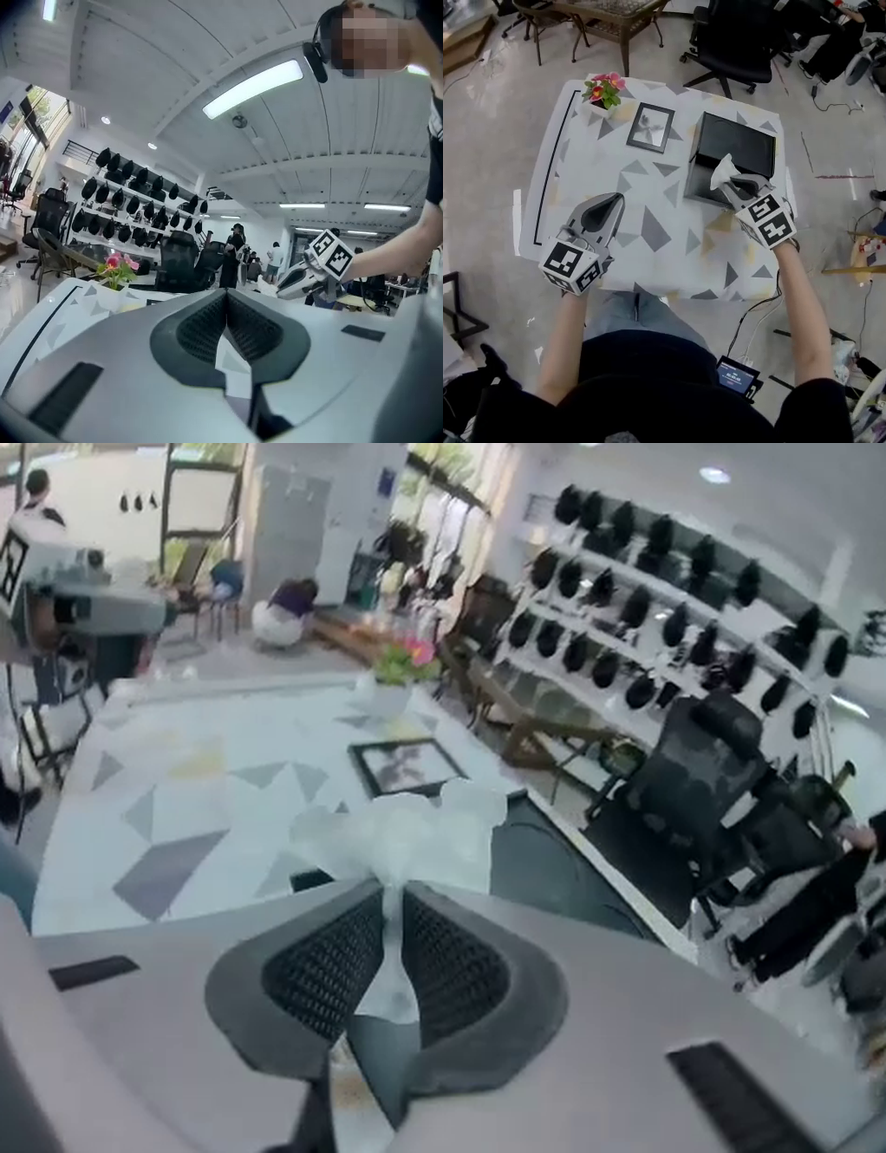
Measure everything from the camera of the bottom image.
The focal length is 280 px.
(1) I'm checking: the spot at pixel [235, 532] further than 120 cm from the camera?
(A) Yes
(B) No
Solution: (A) Yes
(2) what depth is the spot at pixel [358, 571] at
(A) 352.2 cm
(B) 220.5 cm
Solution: (A) 352.2 cm
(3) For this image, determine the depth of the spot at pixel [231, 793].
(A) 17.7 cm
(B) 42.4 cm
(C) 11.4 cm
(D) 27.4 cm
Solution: (D) 27.4 cm
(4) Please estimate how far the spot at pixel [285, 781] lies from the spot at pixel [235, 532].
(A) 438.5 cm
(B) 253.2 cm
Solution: (A) 438.5 cm
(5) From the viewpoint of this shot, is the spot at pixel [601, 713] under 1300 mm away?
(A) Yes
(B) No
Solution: (B) No
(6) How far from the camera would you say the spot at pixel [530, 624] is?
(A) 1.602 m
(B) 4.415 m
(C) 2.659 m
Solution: (A) 1.602 m
